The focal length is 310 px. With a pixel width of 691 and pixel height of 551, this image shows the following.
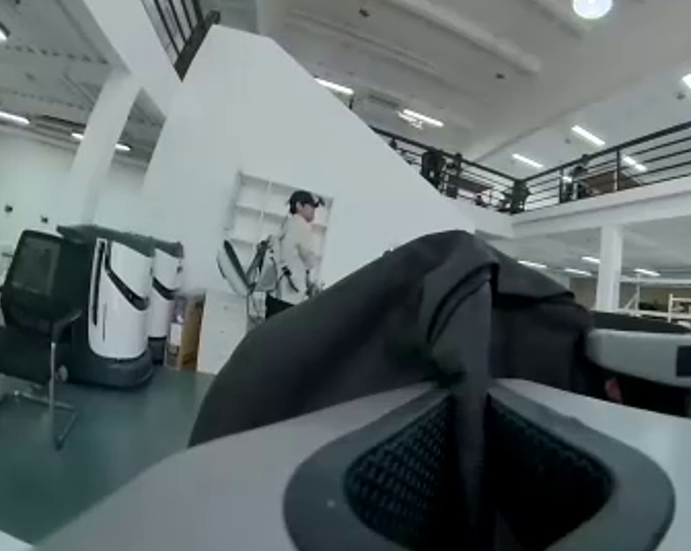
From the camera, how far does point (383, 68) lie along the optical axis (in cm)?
609.2

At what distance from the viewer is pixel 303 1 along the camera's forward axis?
474.9 centimetres

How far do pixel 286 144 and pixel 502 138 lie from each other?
17.988 ft

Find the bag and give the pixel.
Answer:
[467, 325]

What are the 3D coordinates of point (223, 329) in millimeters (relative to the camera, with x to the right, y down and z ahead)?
(-1067, 475, 2834)

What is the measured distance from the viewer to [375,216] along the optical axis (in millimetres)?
3461

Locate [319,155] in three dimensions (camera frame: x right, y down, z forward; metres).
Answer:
(-0.326, -1.286, 3.335)

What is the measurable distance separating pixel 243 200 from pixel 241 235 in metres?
0.35

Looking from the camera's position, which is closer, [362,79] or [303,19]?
[303,19]

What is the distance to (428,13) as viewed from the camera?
162.24 inches

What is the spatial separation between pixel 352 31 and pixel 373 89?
181.1 cm

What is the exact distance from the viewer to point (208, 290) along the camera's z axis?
2822 mm

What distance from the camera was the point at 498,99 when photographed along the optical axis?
590.2cm

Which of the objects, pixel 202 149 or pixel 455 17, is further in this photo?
pixel 455 17

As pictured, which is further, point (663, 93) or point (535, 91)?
point (535, 91)

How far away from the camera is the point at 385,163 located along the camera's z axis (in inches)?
136.96

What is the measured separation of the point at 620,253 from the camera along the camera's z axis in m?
3.03

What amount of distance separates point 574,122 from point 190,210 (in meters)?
7.00
